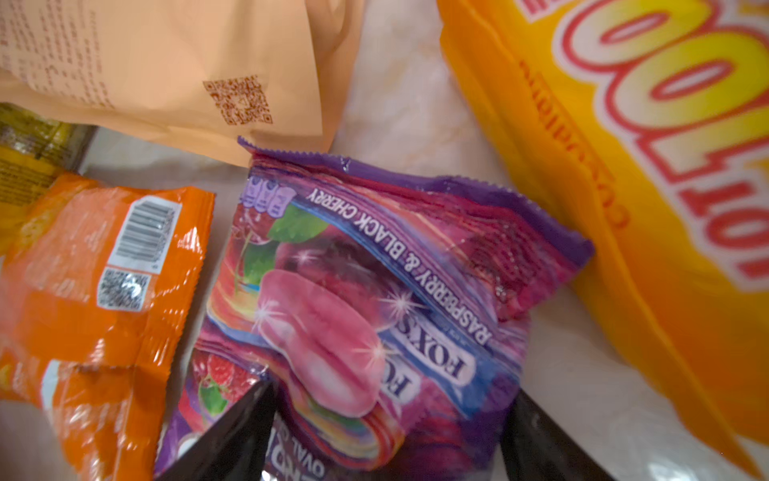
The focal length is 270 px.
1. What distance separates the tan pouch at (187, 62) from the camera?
9.8 cm.
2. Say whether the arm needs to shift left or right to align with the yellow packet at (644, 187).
Right.
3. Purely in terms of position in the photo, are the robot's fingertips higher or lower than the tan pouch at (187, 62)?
Lower.
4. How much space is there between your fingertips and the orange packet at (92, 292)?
12.7 cm.
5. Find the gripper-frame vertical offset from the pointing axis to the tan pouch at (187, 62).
9.8 cm up.
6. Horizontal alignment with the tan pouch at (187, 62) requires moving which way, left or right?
Left.
